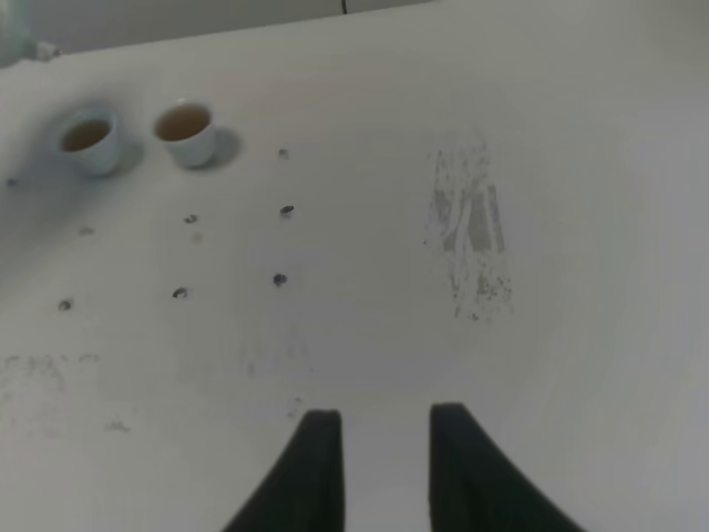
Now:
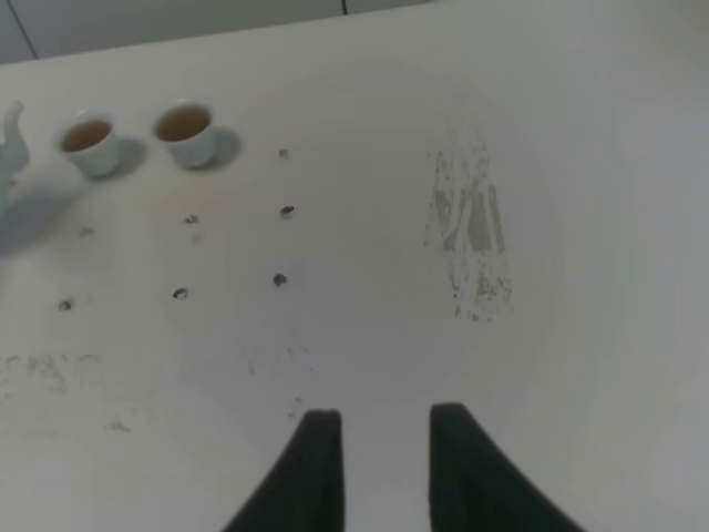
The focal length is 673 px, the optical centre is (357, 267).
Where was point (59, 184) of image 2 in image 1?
[58, 183]
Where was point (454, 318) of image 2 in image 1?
[454, 318]
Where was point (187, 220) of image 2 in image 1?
[187, 219]
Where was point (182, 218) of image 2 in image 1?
[181, 218]
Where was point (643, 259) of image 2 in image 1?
[642, 260]
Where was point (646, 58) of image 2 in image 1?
[646, 57]
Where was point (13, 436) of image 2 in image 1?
[13, 436]
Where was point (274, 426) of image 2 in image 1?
[273, 426]
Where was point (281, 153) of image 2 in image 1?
[281, 152]
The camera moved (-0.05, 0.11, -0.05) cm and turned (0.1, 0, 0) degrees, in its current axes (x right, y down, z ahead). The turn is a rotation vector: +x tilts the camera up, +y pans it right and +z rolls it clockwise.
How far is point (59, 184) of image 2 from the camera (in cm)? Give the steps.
Match in image 1: (58, 183)
Lens distortion: small
With the camera's turn undone = (58, 183) rotated by (-0.1, 0, 0) degrees = (58, 184)
Shift in x = 58 − 59 = -1 px, too small to triangulate
Depth ≈ 58.8 cm
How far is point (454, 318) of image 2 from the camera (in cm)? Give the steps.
Match in image 1: (454, 318)
Lens distortion: small
With the camera's turn undone = (454, 318) rotated by (-0.1, 0, 0) degrees = (454, 319)
Shift in y = 319 − 318 = 1 px, too small to triangulate
Depth ≈ 44.5 cm
